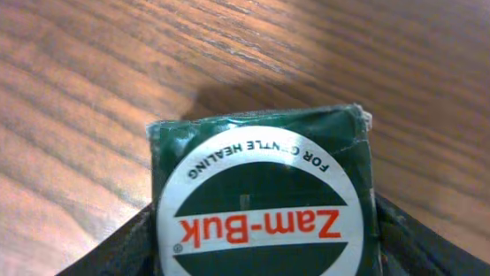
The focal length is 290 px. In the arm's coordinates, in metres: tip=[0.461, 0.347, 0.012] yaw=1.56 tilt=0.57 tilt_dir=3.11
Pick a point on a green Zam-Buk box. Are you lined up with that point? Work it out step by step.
Green Zam-Buk box: pixel (259, 188)
Spot straight below the gripper: (256, 221)
Gap right in the picture ≈ 0.001 m
Gap up in the picture ≈ 0.013 m
Picture right, in the arm's axes = (cos(yaw), sin(yaw)) = (cos(1.56), sin(1.56)) = (0.011, 1.000)
Picture up, in the arm's axes = (-sin(yaw), cos(yaw)) = (-1.000, 0.011)
Move = gap right × picture right + gap up × picture up = 0.001 × (0.011, 1.000) + 0.013 × (-1.000, 0.011) = (-0.013, 0.001) m
New position = tip + move = (0.461, 0.347) + (-0.013, 0.001) = (0.448, 0.348) m
Distance to move = √((-0.013)² + 0.001²) = 0.013 m
Lined up (within 0.02 m)? 0.013 < 0.02, so yes
